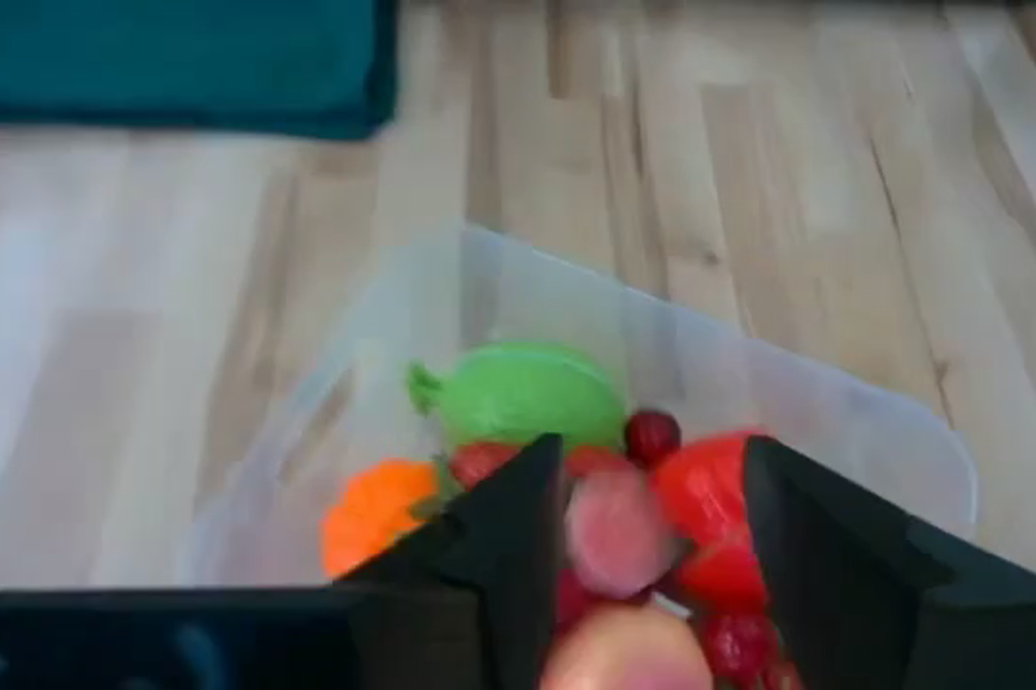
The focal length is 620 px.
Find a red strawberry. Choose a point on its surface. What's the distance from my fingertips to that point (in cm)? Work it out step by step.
Where the fingertips would meet: at (657, 461), depth ≈ 11.0 cm
Red strawberry: at (471, 454), depth ≈ 21.3 cm
Forward = object depth − fingertip depth = 21.3 − 11.0 = 10.3 cm
Right of the fingertips ≈ -5.4 cm
Down from the fingertips ≈ 1.6 cm
Straight-line distance = √(forward² + right² + down²) = √(10.3² + (-5.4)² + 1.6²) = 11.7 cm
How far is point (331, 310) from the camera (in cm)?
28.4
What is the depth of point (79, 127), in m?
0.32
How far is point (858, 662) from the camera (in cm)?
6.8
